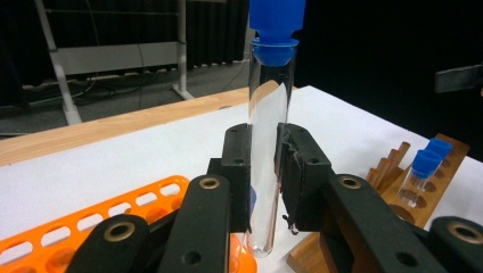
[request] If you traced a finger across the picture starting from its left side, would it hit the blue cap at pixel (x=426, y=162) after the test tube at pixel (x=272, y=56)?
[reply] Yes
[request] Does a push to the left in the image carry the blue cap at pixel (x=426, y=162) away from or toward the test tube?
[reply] Toward
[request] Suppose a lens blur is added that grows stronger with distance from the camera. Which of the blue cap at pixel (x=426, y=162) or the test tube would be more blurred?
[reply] The blue cap
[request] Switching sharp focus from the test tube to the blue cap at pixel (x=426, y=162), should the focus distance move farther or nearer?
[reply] Farther
